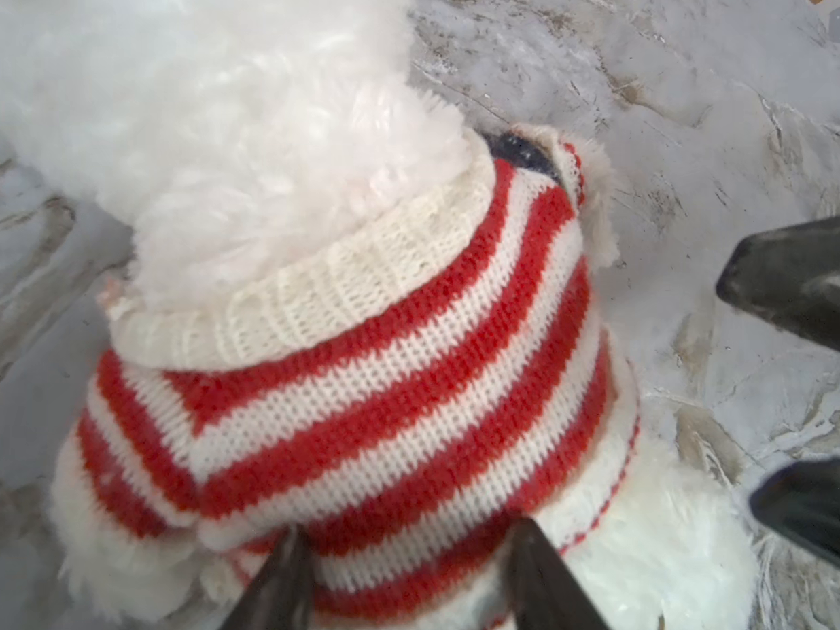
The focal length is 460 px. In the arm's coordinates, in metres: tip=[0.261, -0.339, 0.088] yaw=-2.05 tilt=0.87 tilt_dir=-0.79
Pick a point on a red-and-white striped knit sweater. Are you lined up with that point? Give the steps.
Red-and-white striped knit sweater: at (411, 431)
Where the gripper would land if lowered straight down: (405, 555)
Gap right in the image ~ -0.004 m
Gap up in the image ~ 0.021 m
Image right, in the arm's axes = (cos(yaw), sin(yaw)) = (cos(-2.05), sin(-2.05)) = (-0.461, -0.887)
Image up, in the arm's axes = (-sin(yaw), cos(yaw)) = (0.887, -0.461)
Move = gap right * image right + gap up * image up = -0.004 * (-0.461, -0.887) + 0.021 * (0.887, -0.461) = (0.020, -0.006) m
Goal = tip + move = (0.261, -0.339) + (0.020, -0.006) = (0.281, -0.345) m
Length of the move = sqrt(0.020**2 + (-0.006)**2) = 0.021 m
Lined up (within 0.02 m)? 0.021 >= 0.02, so no
